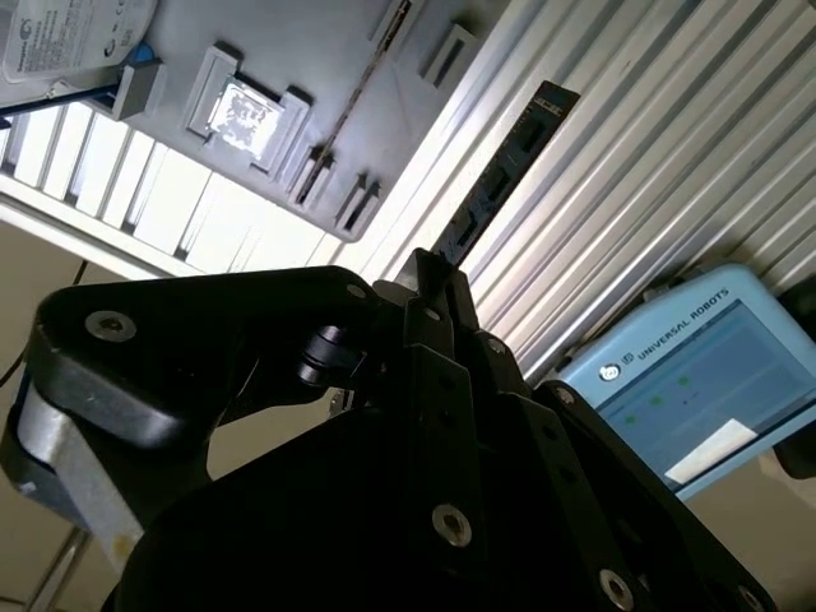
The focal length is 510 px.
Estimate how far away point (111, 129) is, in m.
0.33
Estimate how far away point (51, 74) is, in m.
0.22
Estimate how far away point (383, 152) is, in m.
0.34
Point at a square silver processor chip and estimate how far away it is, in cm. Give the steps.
Location: (245, 115)
Edges: (230, 144), (257, 91)
Apparent span = √((257 - 230)² + (144 - 91)²) = 59 px
Physical span ≈ 3.6 cm
Depth = focal length · physical span / apparent span = 510 · 3.6 / 59 = 31.1 cm
